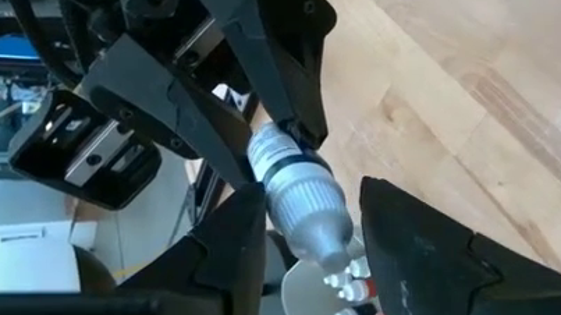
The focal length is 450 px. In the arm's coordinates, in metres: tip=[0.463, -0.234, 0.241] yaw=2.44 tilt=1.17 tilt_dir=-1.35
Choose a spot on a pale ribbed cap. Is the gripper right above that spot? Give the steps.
Pale ribbed cap: pixel (298, 198)
Going straight down, the gripper lands at: (309, 190)
Error right in the picture ≈ 0.008 m (measured in the arm's xy plane; from this camera angle, the point appears left of the landing spot)
Error up in the picture ≈ -0.003 m
Picture right, in the arm's axes = (cos(yaw), sin(yaw)) = (cos(2.44), sin(2.44)) = (-0.764, 0.645)
Picture up, in the arm's axes = (-sin(yaw), cos(yaw)) = (-0.645, -0.764)
Move = error right * picture right + error up * picture up = 0.008 * (-0.764, 0.645) + (-0.003) * (-0.645, -0.764) = (-0.004, 0.007) m
Goal = tip + move = (0.463, -0.234) + (-0.004, 0.007) = (0.459, -0.227) m
Length of the move = sqrt((-0.004)^2 + 0.007^2) = 0.008 m
Lined up (within 0.02 m)? 0.008 < 0.02, so yes
